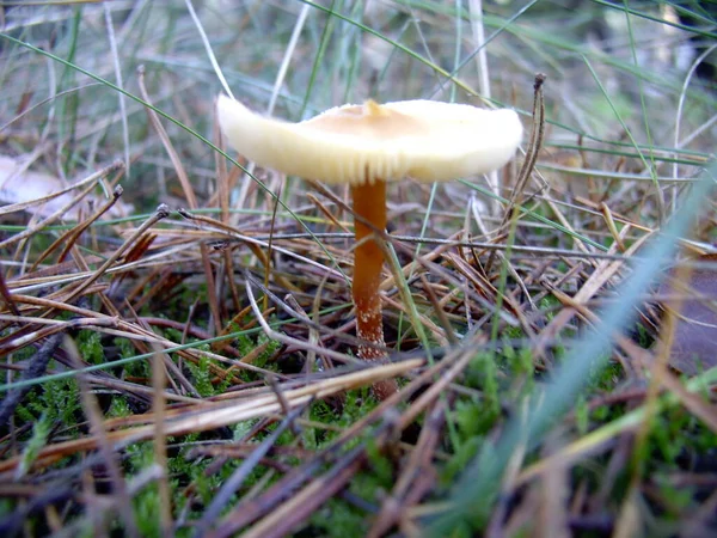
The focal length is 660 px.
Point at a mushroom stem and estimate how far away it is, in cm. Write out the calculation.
Position in the image: (371, 275)
Opposite edges: (366, 184), (378, 397)
Span in the image = √((378 - 366)² + (397 - 184)²) = 213 px
Real span ≈ 3.8 cm
Depth = focal length · real span / span in the image = 660 · 3.8 / 213 = 11.8 cm
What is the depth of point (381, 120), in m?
0.108
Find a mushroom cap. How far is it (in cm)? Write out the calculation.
Position in the image: (375, 141)
Opposite edges: (225, 134), (519, 141)
Span in the image = √((519 - 225)² + (141 - 134)²) = 294 px
Real span ≈ 4.4 cm
Depth = focal length · real span / span in the image = 660 · 4.4 / 294 = 9.9 cm
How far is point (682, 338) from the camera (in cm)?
11.2
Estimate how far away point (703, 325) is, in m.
0.113
